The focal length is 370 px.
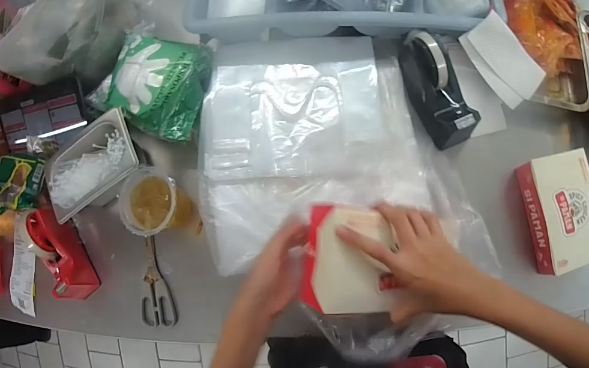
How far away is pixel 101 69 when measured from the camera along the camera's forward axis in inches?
23.18

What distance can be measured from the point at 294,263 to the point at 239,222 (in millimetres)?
146

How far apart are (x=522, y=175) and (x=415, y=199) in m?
0.181

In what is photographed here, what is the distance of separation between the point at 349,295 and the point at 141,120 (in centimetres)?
41.1

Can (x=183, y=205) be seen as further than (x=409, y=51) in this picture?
Yes

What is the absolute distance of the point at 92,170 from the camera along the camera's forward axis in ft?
1.649

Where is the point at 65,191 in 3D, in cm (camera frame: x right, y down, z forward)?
(-36.7, 1.2, 50.8)

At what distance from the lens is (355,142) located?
51.5 cm

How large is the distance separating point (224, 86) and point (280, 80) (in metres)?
0.087

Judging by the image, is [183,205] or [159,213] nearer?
[159,213]

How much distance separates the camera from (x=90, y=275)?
556 mm

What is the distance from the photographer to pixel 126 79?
56.1 centimetres

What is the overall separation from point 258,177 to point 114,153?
216 mm

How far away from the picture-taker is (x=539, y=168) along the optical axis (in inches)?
17.47

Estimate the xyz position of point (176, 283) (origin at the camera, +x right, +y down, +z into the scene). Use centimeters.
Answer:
(-18.8, 15.5, 54.9)

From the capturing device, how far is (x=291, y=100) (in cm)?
53.9

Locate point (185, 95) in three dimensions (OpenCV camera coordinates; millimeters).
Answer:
(-169, -134, 538)

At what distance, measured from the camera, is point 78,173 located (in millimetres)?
519

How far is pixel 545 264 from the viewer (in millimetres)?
445

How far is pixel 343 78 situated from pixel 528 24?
1.061ft
